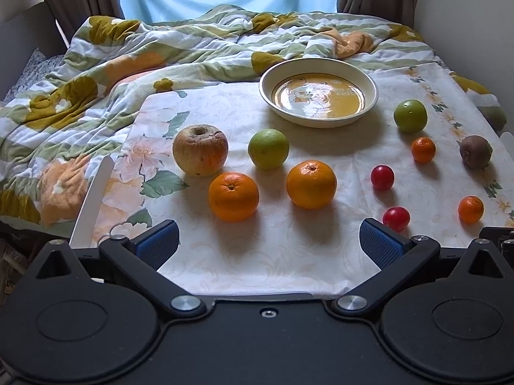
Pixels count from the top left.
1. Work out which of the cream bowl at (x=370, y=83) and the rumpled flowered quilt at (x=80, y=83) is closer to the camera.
The cream bowl is in front.
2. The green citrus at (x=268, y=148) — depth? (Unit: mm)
340 mm.
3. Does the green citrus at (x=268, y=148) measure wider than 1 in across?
yes
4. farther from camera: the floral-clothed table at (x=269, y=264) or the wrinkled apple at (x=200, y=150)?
The wrinkled apple, by depth.
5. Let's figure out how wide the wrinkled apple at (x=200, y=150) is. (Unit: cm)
Close to 6.9 cm.
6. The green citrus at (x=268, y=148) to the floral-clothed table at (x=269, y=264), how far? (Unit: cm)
They're about 13.7 cm apart.
